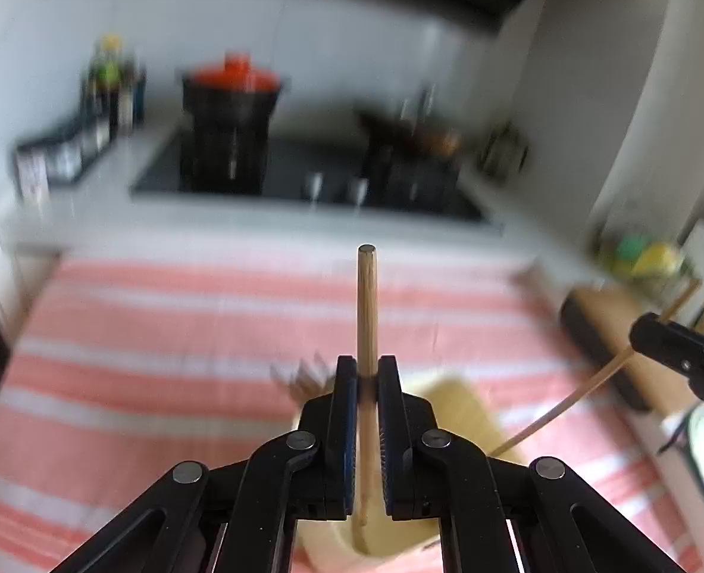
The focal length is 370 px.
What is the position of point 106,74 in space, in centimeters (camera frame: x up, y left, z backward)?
(49.4, 59.1, -61.9)

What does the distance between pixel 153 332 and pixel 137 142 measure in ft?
1.814

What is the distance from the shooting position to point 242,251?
538 mm

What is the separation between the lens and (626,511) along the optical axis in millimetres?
317

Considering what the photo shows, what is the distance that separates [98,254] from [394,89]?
2.907 ft

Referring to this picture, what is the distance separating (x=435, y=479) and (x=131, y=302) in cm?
47.2

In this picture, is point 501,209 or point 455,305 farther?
point 501,209

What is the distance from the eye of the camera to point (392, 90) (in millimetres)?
960

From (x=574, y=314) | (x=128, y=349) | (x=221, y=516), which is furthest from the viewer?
(x=574, y=314)

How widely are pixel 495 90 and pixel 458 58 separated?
0.570ft

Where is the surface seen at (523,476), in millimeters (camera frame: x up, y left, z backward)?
(-43, -38, -68)

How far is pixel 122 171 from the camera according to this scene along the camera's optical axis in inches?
23.16

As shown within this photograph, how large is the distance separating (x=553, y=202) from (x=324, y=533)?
38.78 inches

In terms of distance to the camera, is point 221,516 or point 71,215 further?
point 71,215

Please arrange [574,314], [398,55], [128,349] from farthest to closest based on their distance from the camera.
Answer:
1. [398,55]
2. [574,314]
3. [128,349]

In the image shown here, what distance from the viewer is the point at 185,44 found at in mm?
747

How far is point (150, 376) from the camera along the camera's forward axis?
35.5 centimetres

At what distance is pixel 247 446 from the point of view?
1.081ft

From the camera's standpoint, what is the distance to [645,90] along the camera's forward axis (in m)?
0.566

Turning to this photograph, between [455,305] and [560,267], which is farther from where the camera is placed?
[560,267]

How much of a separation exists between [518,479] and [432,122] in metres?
0.745

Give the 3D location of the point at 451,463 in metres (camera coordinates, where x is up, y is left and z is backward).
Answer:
(-0.038, -0.021, -0.071)

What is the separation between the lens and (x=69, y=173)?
0.506m
